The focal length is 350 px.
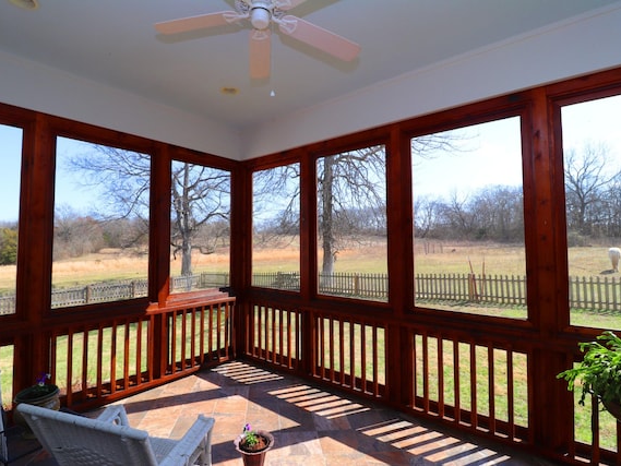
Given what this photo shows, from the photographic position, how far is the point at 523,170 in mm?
2605

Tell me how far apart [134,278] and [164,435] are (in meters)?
1.53

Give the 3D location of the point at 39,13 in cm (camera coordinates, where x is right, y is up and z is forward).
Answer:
(-170, 138, 213)

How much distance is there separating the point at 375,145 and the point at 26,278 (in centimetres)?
320

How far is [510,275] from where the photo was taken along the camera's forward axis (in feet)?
8.72

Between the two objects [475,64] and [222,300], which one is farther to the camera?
[222,300]

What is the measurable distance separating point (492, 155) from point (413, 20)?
1.17 meters

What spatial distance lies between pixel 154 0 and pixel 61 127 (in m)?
1.55

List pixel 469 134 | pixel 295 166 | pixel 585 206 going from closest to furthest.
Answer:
pixel 585 206 < pixel 469 134 < pixel 295 166

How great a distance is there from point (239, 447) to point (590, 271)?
2.47 metres

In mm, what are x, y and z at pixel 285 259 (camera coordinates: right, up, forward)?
(-298, -305, 4065)

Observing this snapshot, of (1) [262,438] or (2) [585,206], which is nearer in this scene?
(1) [262,438]

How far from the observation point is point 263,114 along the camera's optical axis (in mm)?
3924

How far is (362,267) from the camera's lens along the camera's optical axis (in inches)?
135

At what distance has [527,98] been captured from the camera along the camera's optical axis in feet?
8.35

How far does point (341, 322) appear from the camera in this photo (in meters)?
3.49

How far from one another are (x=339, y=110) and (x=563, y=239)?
218 cm

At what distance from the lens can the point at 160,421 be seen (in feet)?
9.10

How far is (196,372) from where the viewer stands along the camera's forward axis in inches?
151

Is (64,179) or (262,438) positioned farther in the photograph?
(64,179)

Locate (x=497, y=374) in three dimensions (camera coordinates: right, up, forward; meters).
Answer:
(1.45, -1.10, 2.79)

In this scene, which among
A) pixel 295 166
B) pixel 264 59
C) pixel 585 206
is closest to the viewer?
pixel 264 59

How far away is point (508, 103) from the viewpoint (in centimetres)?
263
